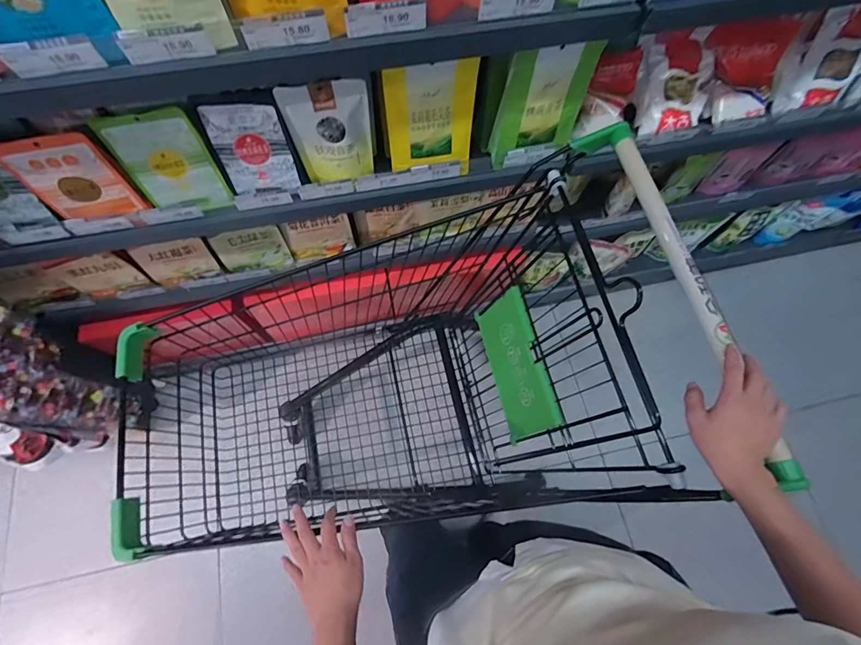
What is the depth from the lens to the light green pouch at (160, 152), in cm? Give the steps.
Opposite edges: (89, 122), (231, 204)
True size parallel to the image plane ≈ 26.8 cm
Apparent size = √((231 − 89)² + (204 − 122)²) = 164 px
Focal length ≈ 420 px
Depth = focal length × true size / apparent size = 420 × 26.8 / 164 = 68.6 cm
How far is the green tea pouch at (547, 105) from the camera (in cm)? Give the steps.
Opposite edges: (607, 41), (493, 168)
True size parallel to the image plane ≈ 29.2 cm
Apparent size = √((607 − 493)² + (168 − 41)²) = 171 px
Depth = focal length × true size / apparent size = 420 × 29.2 / 171 = 71.7 cm
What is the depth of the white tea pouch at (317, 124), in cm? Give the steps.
Opposite edges: (319, 81), (331, 182)
True size parallel to the image plane ≈ 16.8 cm
Apparent size = √((331 − 319)² + (182 − 81)²) = 102 px
Depth = focal length × true size / apparent size = 420 × 16.8 / 102 = 69.2 cm
